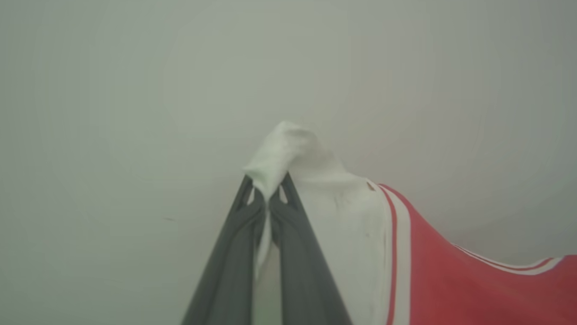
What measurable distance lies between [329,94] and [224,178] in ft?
0.52

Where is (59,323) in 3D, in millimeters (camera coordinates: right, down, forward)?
(-343, 243, 369)

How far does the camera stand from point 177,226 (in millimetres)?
332

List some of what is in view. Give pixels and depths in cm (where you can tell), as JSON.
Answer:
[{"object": "plain pale wall", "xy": [153, 74], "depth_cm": 27.2}, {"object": "garment", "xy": [471, 297]}]

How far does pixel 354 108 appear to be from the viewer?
31.0 centimetres

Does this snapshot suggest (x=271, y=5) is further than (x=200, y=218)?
No

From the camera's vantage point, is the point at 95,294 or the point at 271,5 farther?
the point at 95,294

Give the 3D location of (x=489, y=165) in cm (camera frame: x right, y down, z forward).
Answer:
(27.6, 0.4, 36.2)

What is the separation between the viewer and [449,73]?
0.33 m

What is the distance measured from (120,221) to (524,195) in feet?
1.85

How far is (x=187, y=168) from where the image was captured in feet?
1.01

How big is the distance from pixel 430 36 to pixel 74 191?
1.567ft

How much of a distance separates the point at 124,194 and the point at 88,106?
0.11m

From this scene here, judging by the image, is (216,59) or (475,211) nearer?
(216,59)

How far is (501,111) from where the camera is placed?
0.35m

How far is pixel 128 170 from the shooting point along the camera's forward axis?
0.996 ft

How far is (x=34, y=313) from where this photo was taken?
36.0 cm

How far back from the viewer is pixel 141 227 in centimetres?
32.9
